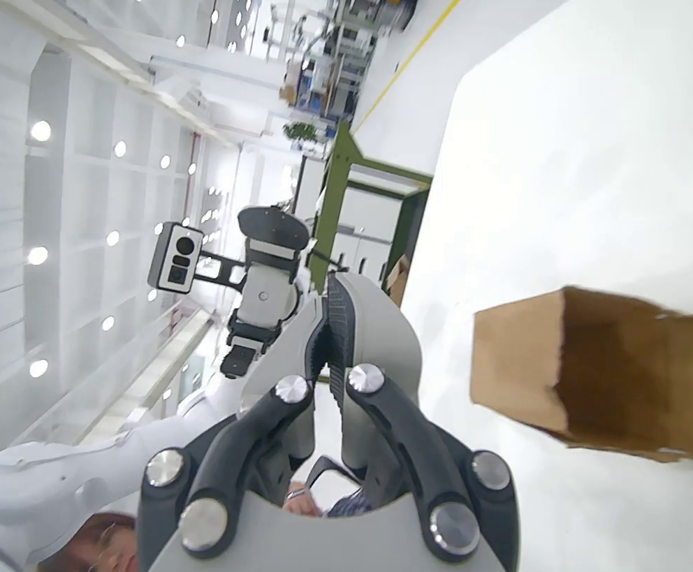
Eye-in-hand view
At what distance from the camera does pixel (212, 165) appear?
A: 46.5ft
B: 21.7ft
B
How far is pixel (129, 208) located from pixel (293, 365)?
A: 20.4ft
B: 44.8ft
A
What's the distance from my viewpoint to pixel (297, 528)?
A: 0.5ft
B: 0.2ft
C: 0.3ft
B
Depth of pixel (293, 365) from the viewer?
A: 0.3ft
B: 0.2ft
A
Depth check: is pixel (232, 127) in front of pixel (223, 59) from the camera's point of view?
A: Yes
B: No
B
Say the depth of pixel (265, 135).
A: 6.0ft
B: 21.2ft
C: 11.3ft
D: 39.8ft
B
How far off is pixel (297, 528) from pixel (232, 127)?
A: 14.9ft
B: 24.8ft
C: 41.3ft
B
What's the depth to pixel (129, 208)?
A: 7.8ft
B: 16.9ft
C: 24.9ft
D: 11.4ft
B
